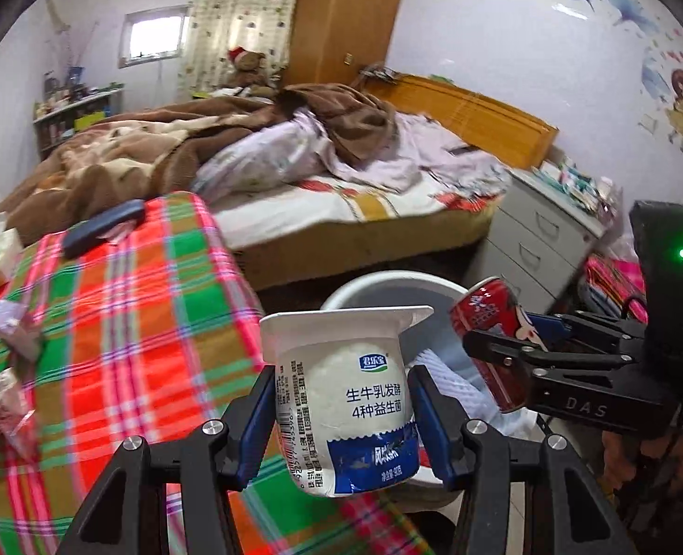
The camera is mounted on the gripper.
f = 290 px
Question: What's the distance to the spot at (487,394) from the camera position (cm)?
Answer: 28.8 centimetres

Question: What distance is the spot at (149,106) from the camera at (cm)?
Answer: 170.8 centimetres

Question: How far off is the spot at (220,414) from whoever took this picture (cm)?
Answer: 18.3 centimetres

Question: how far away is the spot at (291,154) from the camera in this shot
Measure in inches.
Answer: 27.8 inches

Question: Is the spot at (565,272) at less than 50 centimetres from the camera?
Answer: No

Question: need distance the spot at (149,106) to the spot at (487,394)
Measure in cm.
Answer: 280.3 centimetres

